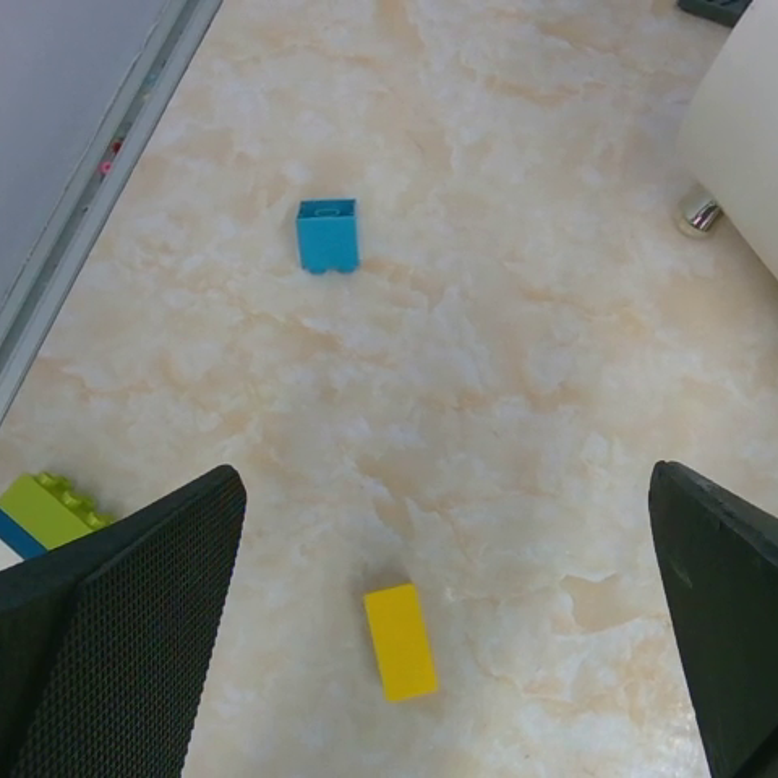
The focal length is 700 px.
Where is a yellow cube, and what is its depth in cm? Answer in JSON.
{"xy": [393, 603], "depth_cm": 33.1}
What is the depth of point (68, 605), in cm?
8.1
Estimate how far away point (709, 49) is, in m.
0.443
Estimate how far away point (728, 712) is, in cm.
10.6
